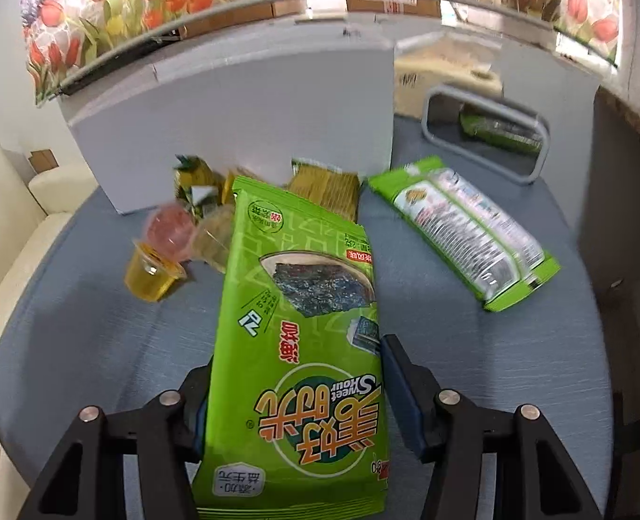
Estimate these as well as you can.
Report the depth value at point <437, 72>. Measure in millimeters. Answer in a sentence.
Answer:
Along the camera's viewing axis, point <437, 72> is 263 mm out.
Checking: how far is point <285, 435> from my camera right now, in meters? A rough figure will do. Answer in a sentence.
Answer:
In this image, the depth of point <285, 435> is roughly 0.08 m.
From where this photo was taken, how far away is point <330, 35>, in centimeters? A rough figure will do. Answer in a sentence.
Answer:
From the viewpoint of this photo, point <330, 35> is 30 cm away.
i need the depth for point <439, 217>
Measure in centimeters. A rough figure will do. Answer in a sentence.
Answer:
Looking through the camera, point <439, 217> is about 19 cm away.
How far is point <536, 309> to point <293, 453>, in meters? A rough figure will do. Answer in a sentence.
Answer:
The distance from point <536, 309> to point <293, 453> is 0.18 m.
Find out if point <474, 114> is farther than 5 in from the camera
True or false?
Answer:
true
